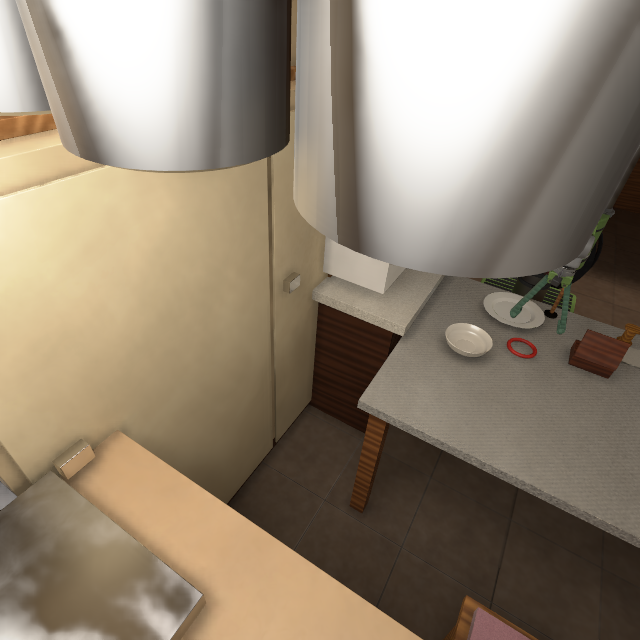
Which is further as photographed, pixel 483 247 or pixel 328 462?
pixel 328 462

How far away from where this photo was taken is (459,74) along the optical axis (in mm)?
144

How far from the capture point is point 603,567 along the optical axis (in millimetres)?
1725

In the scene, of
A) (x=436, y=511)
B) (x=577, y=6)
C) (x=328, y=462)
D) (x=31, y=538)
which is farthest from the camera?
(x=328, y=462)

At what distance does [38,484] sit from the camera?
85.3cm

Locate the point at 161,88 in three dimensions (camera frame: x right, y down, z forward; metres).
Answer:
(-0.095, -0.139, 0.244)

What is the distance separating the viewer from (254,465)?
6.226 ft

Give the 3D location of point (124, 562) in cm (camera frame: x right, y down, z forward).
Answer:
(-36.1, 44.7, 75.0)

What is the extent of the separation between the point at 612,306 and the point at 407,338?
8.441ft

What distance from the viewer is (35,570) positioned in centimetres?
73.2

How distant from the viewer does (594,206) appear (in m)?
0.187

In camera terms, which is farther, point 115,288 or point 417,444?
point 417,444

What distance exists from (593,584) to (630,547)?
289 millimetres

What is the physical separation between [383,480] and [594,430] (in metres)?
0.964

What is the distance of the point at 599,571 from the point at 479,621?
0.973 m

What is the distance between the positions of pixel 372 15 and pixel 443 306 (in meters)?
1.754

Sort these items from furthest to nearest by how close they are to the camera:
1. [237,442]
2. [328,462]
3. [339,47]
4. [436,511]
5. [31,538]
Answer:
[328,462], [436,511], [237,442], [31,538], [339,47]

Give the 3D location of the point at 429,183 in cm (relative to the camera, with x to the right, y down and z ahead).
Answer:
(4.5, -5.7, 16.9)

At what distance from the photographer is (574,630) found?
154.4 centimetres

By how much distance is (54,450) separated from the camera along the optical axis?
0.876 metres

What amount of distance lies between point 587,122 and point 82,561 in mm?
954

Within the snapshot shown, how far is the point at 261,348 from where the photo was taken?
1.527 m
